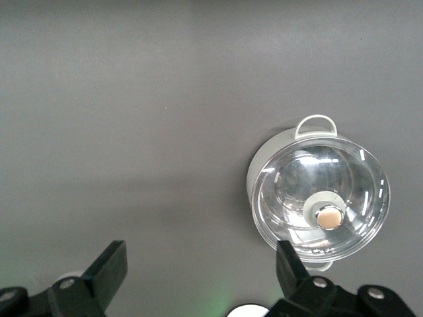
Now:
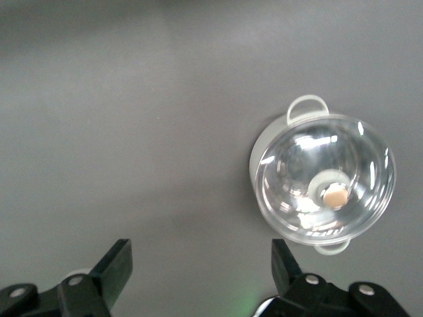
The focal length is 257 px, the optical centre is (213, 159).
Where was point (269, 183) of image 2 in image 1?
[265, 193]
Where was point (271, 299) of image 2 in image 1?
[243, 306]
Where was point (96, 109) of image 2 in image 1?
[105, 87]
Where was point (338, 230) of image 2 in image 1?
[325, 250]
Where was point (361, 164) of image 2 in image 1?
[356, 190]
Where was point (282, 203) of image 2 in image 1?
[274, 214]
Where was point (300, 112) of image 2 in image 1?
[309, 129]
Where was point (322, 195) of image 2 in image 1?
[316, 215]
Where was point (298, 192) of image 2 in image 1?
[291, 206]
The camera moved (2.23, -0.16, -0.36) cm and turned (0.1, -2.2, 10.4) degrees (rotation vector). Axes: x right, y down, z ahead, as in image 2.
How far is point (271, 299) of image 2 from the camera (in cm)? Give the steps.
Match in image 1: (243, 306)
Lens distortion: small
Without the rotation = (243, 306) rotated by (-0.1, 2.2, -10.4) degrees = (279, 299)
Disparity in x = 279 − 271 = 8 px, too small to triangulate
Estimated depth ≈ 66.7 cm
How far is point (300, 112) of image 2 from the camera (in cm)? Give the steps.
Match in image 1: (309, 129)
Lens distortion: small
Without the rotation = (309, 129) rotated by (-0.1, 2.2, -10.4) degrees = (313, 111)
Disparity in x = 313 − 300 = 13 px
Pixels from centre = 313 − 213 = 100 px
Depth = (focal length × move right − pixels from centre × move ahead) ÷ disparity = (257 × 2.23 − 100 × (-0.36)) ÷ 13 = (573.11 − (-36)) ÷ 13 = 609.11 ÷ 13 = 46.9 cm
